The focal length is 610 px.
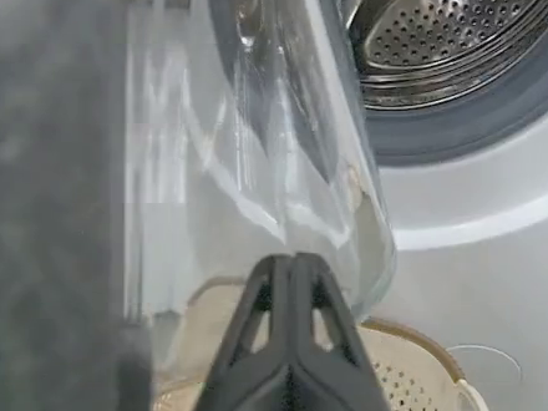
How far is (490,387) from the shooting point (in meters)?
0.645

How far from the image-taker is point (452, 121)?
1.684 ft

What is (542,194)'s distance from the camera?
0.521m

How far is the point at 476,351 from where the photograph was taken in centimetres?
61.8

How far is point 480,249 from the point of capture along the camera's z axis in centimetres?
54.6

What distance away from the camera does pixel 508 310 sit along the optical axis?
0.580 metres

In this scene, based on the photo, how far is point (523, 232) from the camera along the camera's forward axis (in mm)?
528

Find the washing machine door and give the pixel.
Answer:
(320, 121)
